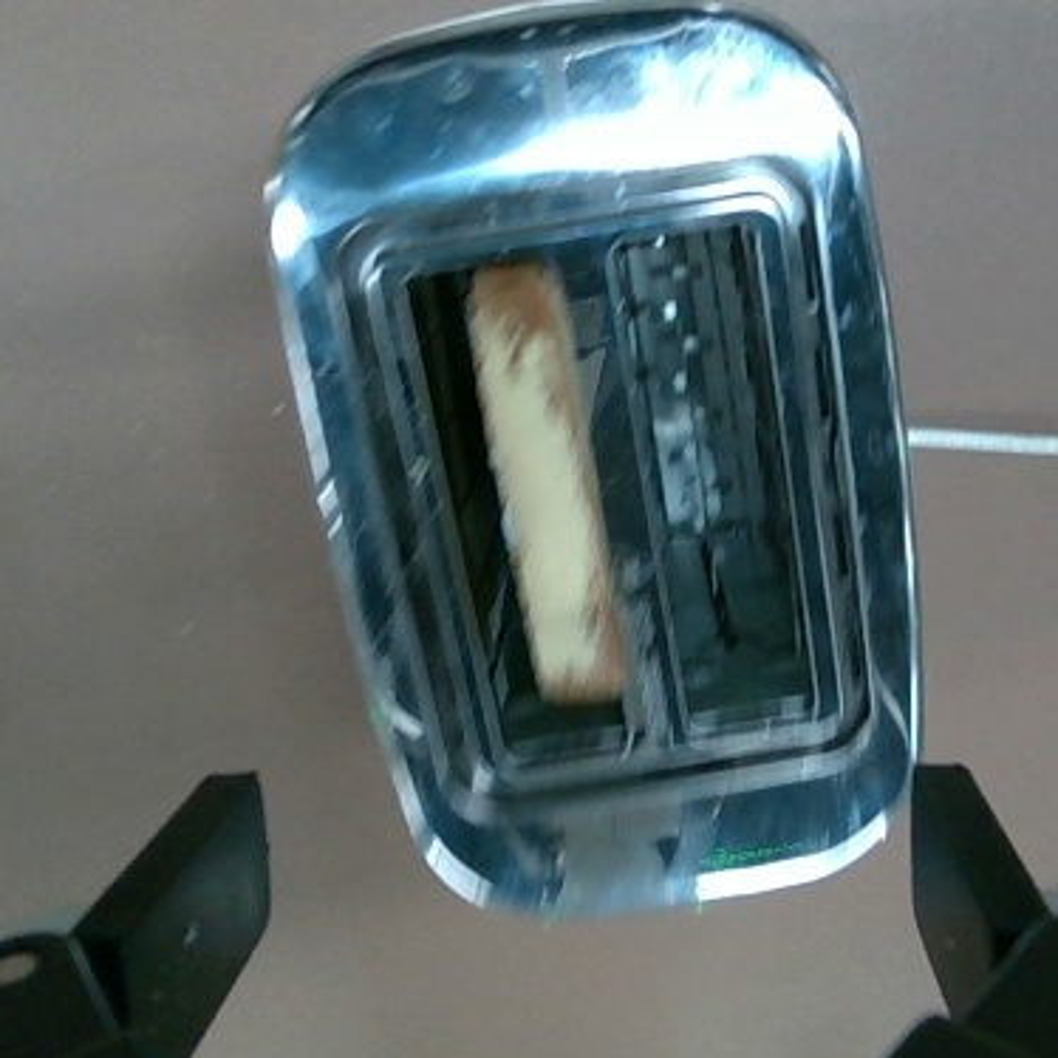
Depth reading at the toaster at pixel [598, 454]?
[A] 571 mm [B] 287 mm [C] 144 mm

B

For a 100 mm opening, is the toaster at pixel [598, 454] narrow enough?
[A] Yes [B] No

B

real length of the toaster at pixel [598, 454]?
[A] 392 mm [B] 621 mm [C] 247 mm [D] 156 mm

C

